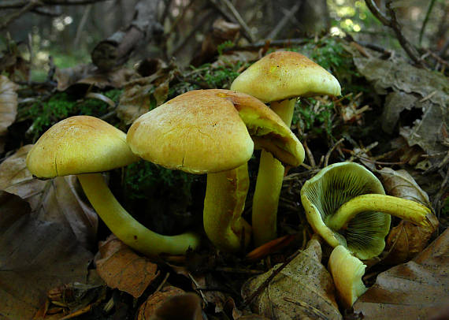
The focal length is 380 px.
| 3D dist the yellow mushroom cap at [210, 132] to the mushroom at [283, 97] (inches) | 1.5 |
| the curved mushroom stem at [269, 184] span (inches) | 2.4 |
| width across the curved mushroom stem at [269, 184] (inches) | 0.4 |
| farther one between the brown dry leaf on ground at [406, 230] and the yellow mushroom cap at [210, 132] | brown dry leaf on ground |
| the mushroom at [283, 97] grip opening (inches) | 1.6 |
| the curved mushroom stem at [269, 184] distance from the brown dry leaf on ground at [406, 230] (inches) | 2.1 |
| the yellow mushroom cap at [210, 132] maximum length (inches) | 2.0 |
